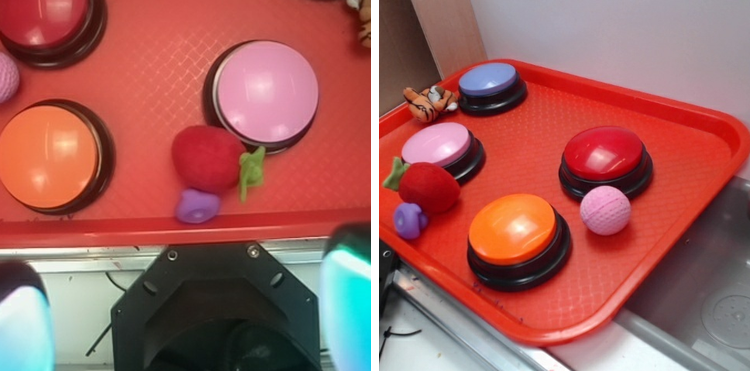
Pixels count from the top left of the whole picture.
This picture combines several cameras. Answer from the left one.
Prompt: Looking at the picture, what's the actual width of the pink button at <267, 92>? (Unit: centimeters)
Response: Roughly 8 cm.

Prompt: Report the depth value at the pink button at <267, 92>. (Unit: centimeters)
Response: The depth is 25 cm.

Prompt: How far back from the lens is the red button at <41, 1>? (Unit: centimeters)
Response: About 25 cm.

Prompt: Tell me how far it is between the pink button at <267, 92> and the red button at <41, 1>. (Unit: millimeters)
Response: 168 mm

